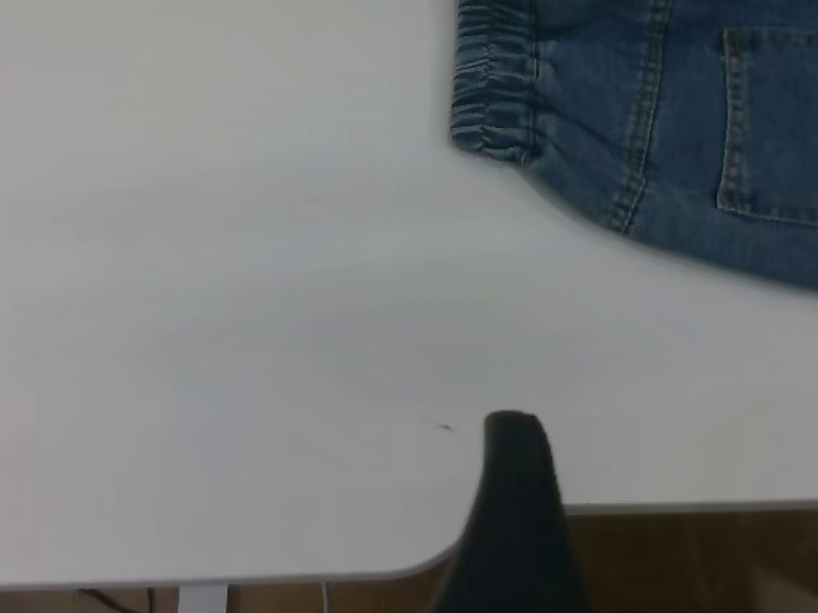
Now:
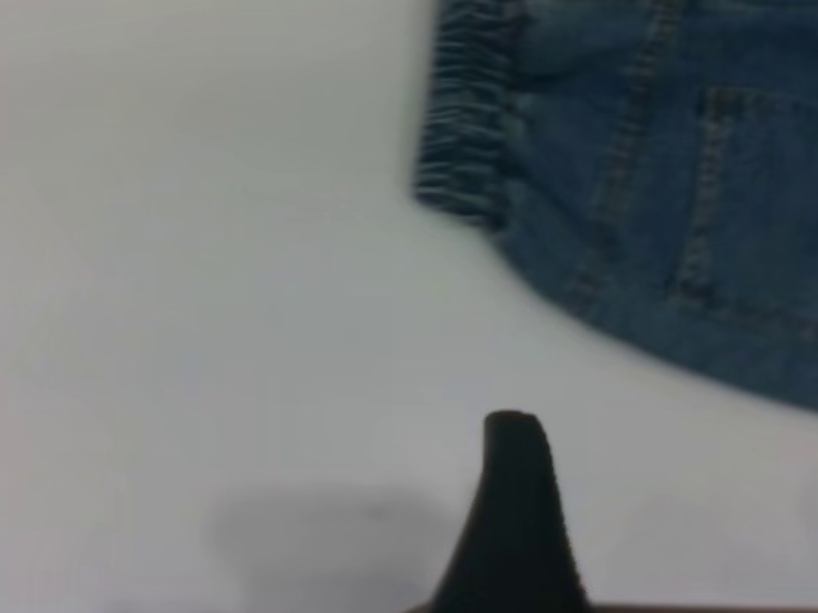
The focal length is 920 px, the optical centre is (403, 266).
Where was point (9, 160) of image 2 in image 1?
[99, 129]
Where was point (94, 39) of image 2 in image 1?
[168, 32]
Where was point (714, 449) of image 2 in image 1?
[776, 334]
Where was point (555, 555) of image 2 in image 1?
on the gripper
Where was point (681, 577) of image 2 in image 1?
[761, 451]
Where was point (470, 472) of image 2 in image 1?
[537, 365]
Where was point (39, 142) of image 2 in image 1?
[124, 113]
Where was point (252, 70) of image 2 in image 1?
[305, 45]
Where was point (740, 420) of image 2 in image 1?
[797, 307]
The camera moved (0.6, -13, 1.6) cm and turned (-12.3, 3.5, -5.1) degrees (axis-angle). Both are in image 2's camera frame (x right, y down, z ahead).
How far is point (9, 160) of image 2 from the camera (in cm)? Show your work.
Match in image 1: (99, 129)
Lens distortion: small
Without the rotation = (99, 129) rotated by (12.3, -3.5, 5.1) degrees = (38, -121)
Parallax in y = -121 - 160 = -281 px
Pixels from centre = -121 - 266 = -387 px
Depth = (focal length × move down - pixels from centre × move ahead) / parallax = (920 × (-13) - (-387) × 1.6) / (-281) = (-11960 - (-619.2)) / (-281) = -11340.8 / (-281) = 40.4 cm
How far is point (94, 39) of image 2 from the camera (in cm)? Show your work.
Match in image 1: (168, 32)
Lens distortion: small
Without the rotation = (168, 32) rotated by (12.3, -3.5, 5.1) degrees = (117, -226)
Parallax in y = -226 - 39 = -265 px
Pixels from centre = -226 - 266 = -492 px
Depth = (focal length × move down - pixels from centre × move ahead) / parallax = (920 × (-13) - (-492) × 1.6) / (-265) = (-11960 - (-787.2)) / (-265) = -11172.8 / (-265) = 42.2 cm
